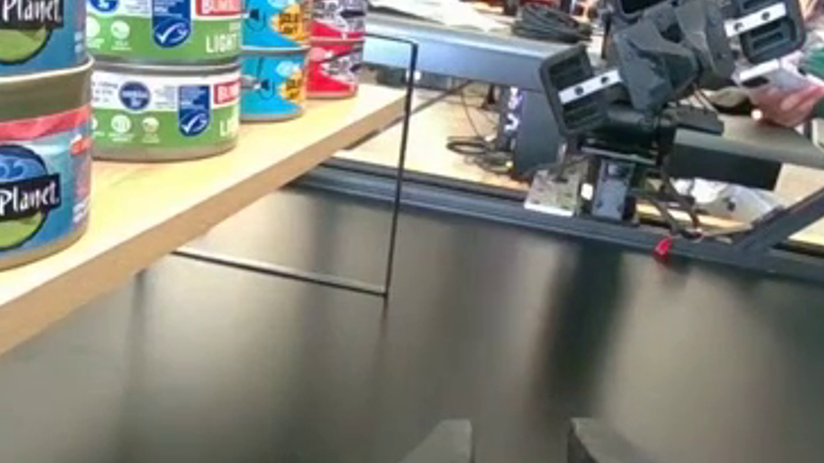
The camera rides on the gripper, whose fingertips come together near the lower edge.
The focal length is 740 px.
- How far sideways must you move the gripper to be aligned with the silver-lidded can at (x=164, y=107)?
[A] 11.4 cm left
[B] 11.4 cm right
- A
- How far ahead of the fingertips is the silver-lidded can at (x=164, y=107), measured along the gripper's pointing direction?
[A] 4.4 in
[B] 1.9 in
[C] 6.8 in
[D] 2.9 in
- C
